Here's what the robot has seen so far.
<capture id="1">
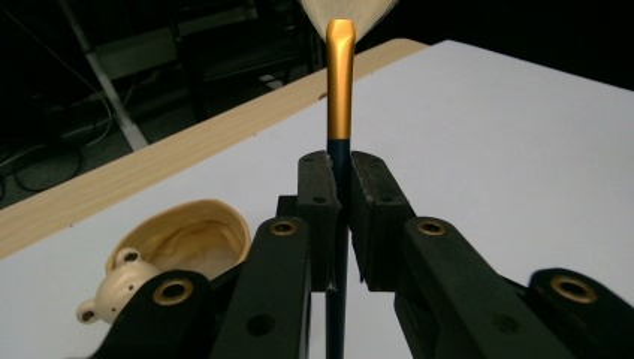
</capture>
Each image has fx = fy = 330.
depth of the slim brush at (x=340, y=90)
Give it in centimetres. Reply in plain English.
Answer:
The estimated depth of the slim brush at (x=340, y=90) from the camera is 9.2 centimeters.
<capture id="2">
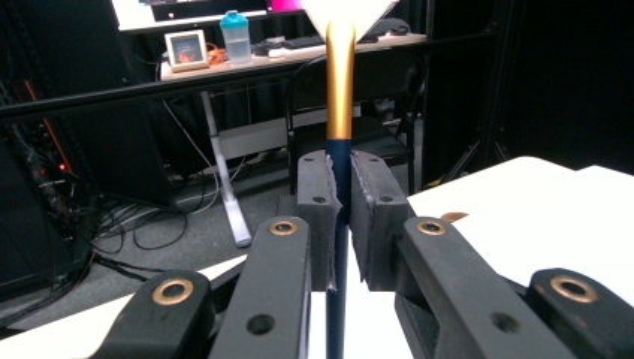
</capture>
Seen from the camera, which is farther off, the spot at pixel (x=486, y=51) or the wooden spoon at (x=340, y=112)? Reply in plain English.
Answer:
Ranking the spot at pixel (x=486, y=51) and the wooden spoon at (x=340, y=112) by depth, the farther comes out as the spot at pixel (x=486, y=51).
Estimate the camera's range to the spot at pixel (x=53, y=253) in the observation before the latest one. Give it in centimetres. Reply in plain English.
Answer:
The distance from the camera to the spot at pixel (x=53, y=253) in the observation before the latest one is 26.5 centimeters.
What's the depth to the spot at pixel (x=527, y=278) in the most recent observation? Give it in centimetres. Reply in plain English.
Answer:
The spot at pixel (x=527, y=278) in the most recent observation is at a depth of 30.4 centimeters.
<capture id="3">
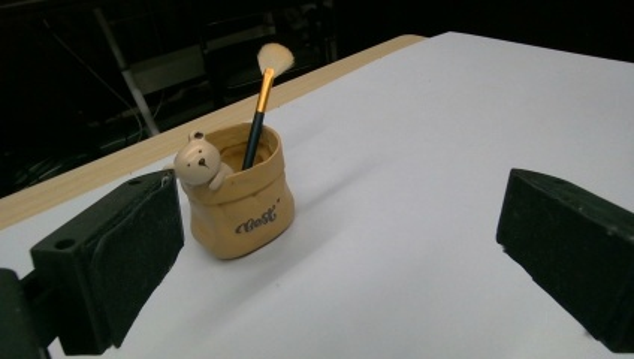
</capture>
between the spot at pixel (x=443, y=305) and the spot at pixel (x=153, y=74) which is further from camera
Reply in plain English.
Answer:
Measured from the camera, the farther of the spot at pixel (x=443, y=305) and the spot at pixel (x=153, y=74) is the spot at pixel (x=153, y=74).
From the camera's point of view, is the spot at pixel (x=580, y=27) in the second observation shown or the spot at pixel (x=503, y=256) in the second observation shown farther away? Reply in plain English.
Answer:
Comparing the spot at pixel (x=503, y=256) in the second observation shown with the spot at pixel (x=580, y=27) in the second observation shown, the object at greater depth is the spot at pixel (x=580, y=27) in the second observation shown.
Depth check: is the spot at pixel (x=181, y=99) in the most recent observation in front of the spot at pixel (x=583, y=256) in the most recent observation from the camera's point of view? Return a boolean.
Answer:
false
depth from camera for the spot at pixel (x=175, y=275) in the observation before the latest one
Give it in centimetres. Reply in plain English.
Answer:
As far as I can tell, the spot at pixel (x=175, y=275) in the observation before the latest one is 6.3 centimeters from the camera.
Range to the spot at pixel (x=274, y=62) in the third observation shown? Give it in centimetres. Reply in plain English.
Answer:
The distance between the lens and the spot at pixel (x=274, y=62) in the third observation shown is 26.2 centimeters.
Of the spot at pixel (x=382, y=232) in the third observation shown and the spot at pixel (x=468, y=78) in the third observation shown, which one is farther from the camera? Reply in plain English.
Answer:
Of the two, the spot at pixel (x=468, y=78) in the third observation shown and the spot at pixel (x=382, y=232) in the third observation shown, the farther is the spot at pixel (x=468, y=78) in the third observation shown.
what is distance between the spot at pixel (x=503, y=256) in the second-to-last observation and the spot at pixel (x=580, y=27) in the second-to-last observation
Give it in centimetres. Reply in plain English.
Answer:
The spot at pixel (x=503, y=256) in the second-to-last observation and the spot at pixel (x=580, y=27) in the second-to-last observation sit about 101.0 centimeters from each other.
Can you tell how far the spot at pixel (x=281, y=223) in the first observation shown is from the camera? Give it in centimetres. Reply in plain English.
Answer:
The distance between the lens and the spot at pixel (x=281, y=223) in the first observation shown is 7.4 centimeters.
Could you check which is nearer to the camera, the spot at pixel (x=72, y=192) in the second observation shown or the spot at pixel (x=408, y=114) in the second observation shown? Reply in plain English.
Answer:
Of the spot at pixel (x=72, y=192) in the second observation shown and the spot at pixel (x=408, y=114) in the second observation shown, the camera is closer to the spot at pixel (x=408, y=114) in the second observation shown.
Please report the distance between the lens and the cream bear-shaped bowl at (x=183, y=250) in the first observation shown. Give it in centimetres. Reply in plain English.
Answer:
The distance from the camera to the cream bear-shaped bowl at (x=183, y=250) in the first observation shown is 21.9 centimeters.
